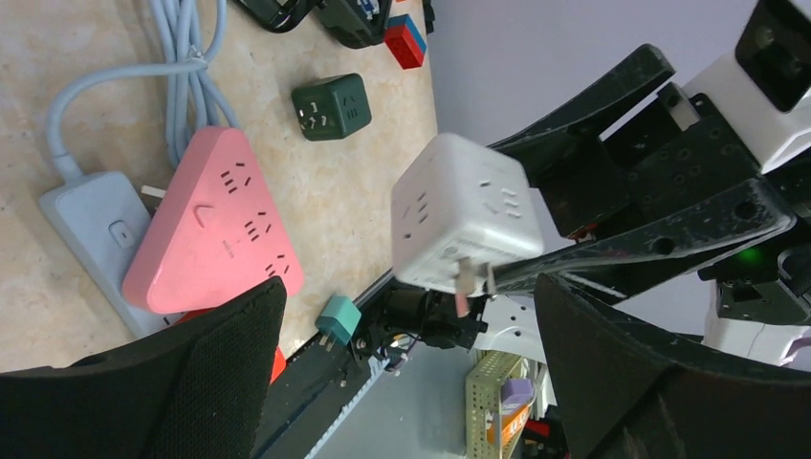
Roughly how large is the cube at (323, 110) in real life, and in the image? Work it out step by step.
Real size ≈ 7.6 cm
Edge pixels: (297, 117), (367, 99)
Size in the image = √((367 − 297)² + (117 − 99)²) = 72 px
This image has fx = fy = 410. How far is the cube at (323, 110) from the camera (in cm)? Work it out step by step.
Depth = focal length × real size / size in the image = 410 × 7.6 / 72 = 43.3 cm
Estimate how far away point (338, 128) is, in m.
0.420
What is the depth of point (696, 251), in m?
0.176
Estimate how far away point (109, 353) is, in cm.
8.1
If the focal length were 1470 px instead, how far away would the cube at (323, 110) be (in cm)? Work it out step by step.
Depth = focal length × real size / size in the image = 1470 × 7.6 / 72 = 155.2 cm
